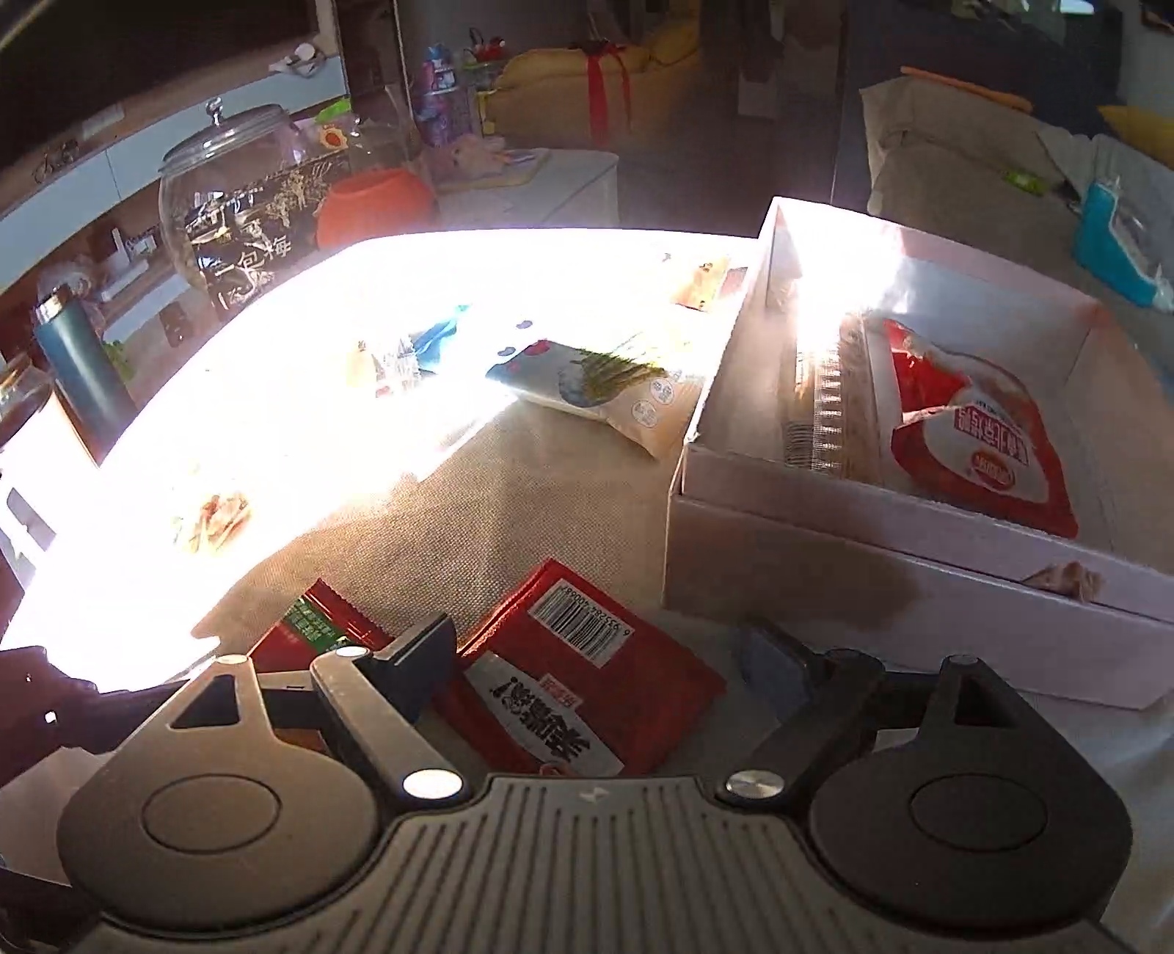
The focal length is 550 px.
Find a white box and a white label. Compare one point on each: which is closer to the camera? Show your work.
White box: pixel (915, 581), depth ≈ 11.3 cm
White label: pixel (593, 630), depth ≈ 15.3 cm
Compare the depths: 11.3 < 15.3
Answer: white box
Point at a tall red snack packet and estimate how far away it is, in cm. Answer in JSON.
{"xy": [564, 684], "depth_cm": 14.3}
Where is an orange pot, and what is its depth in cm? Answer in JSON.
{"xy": [373, 203], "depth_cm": 50.0}
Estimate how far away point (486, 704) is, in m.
0.140
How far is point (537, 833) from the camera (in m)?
0.047
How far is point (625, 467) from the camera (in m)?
0.200
